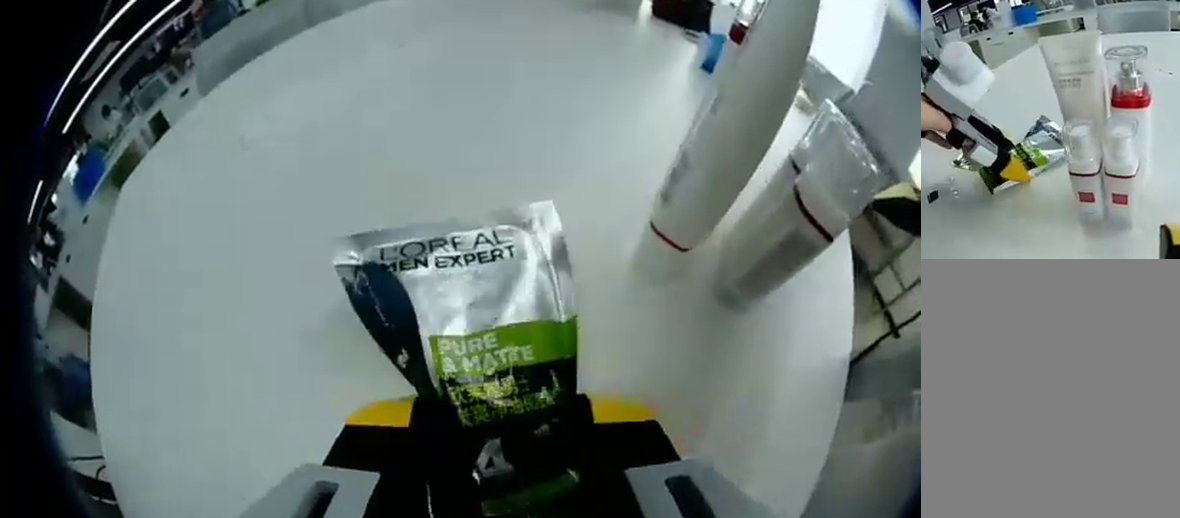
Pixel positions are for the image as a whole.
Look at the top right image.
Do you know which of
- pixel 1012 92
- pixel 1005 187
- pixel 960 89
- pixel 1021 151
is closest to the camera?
pixel 960 89

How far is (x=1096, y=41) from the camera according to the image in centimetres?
18.6

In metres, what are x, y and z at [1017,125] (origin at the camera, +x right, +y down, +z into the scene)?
(-0.069, -0.009, 0.469)

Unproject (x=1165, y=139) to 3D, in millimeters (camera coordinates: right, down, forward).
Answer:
(178, 15, 317)

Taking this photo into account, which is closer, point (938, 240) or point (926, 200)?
point (938, 240)

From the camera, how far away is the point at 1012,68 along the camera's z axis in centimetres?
89.5

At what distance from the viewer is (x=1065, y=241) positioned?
222 mm

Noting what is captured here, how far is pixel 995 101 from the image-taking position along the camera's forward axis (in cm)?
61.9

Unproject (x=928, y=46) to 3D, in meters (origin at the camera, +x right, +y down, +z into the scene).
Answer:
(-2.093, -1.447, 3.333)

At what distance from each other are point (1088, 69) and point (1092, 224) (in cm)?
16.3

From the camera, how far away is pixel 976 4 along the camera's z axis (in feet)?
15.718

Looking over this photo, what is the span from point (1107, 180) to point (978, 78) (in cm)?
17.0

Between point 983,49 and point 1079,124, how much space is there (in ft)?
10.394

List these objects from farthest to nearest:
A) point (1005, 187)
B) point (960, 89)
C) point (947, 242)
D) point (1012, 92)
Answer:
point (1012, 92), point (1005, 187), point (947, 242), point (960, 89)

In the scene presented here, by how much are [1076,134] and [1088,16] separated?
2.396 m

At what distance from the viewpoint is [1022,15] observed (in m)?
2.761

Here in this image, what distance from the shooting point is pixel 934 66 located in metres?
0.221

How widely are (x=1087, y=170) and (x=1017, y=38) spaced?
9.127 feet

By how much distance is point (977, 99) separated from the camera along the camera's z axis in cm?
23.9

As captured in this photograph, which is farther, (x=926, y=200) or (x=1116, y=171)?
(x=926, y=200)

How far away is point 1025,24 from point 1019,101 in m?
2.539

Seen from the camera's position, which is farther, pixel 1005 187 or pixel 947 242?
pixel 1005 187

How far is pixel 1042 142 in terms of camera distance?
35.9cm
